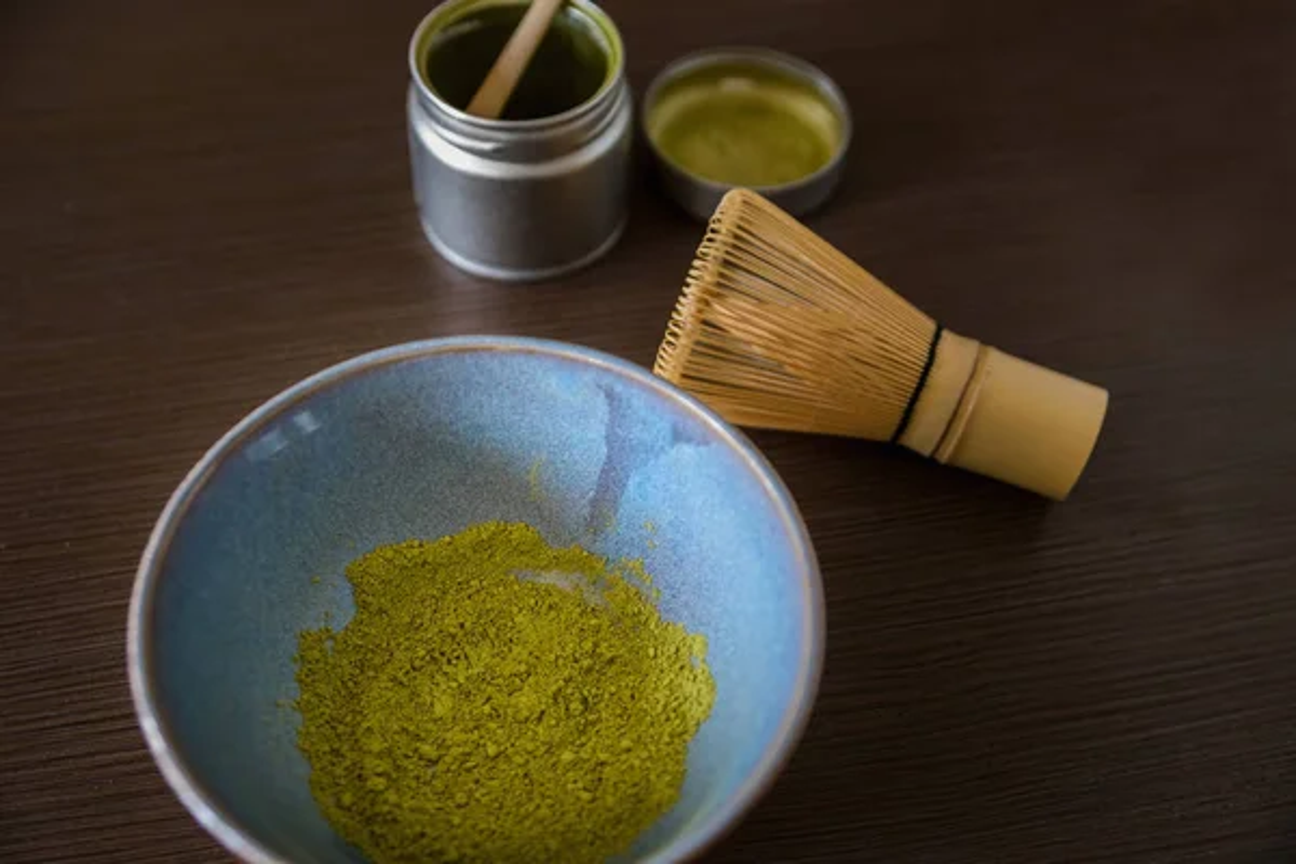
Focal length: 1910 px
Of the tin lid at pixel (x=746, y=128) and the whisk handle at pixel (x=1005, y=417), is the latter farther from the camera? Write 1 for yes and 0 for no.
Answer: 0
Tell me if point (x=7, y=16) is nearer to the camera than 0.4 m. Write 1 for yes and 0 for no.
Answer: 0
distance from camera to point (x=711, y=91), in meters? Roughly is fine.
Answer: about 0.53 m
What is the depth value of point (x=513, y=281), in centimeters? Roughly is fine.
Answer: about 50 cm
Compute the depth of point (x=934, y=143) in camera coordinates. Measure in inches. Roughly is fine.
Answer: about 21 in
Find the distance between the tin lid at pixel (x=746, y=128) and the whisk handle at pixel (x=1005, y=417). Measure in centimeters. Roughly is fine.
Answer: about 12 cm
